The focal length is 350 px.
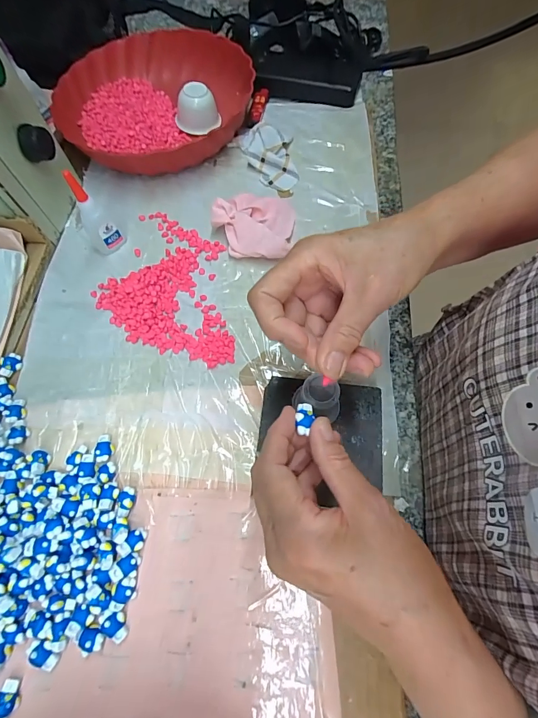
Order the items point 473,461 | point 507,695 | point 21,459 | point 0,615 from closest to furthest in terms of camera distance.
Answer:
point 507,695 → point 473,461 → point 0,615 → point 21,459

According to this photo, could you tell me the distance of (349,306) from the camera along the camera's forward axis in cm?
20.6

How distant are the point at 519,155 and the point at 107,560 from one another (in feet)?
1.42

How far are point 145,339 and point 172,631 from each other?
235 mm

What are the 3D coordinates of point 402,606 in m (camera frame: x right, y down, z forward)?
(0.061, 0.114, 0.160)

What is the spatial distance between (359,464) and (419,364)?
118mm

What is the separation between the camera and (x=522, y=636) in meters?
0.16

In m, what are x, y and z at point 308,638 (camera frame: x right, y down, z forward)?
(0.027, 0.192, 0.239)

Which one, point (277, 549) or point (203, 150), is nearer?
point (277, 549)

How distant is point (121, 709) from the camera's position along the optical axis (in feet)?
0.76

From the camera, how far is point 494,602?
17.7cm

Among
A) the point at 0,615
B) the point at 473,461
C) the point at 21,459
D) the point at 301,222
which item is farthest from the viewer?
the point at 301,222

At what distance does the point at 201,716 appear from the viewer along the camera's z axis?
0.23 m

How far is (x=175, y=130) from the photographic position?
1.501ft

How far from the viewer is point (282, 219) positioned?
0.38 m

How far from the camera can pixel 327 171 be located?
1.384ft

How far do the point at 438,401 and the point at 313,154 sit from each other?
34.0 cm

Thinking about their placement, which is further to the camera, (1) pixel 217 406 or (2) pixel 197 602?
(1) pixel 217 406

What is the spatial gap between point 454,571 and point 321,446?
4.63 inches

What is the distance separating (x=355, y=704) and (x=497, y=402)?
0.699ft

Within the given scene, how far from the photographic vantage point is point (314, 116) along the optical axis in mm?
478

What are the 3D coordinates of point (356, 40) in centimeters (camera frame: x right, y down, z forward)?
(12.5, -45.7, 49.9)
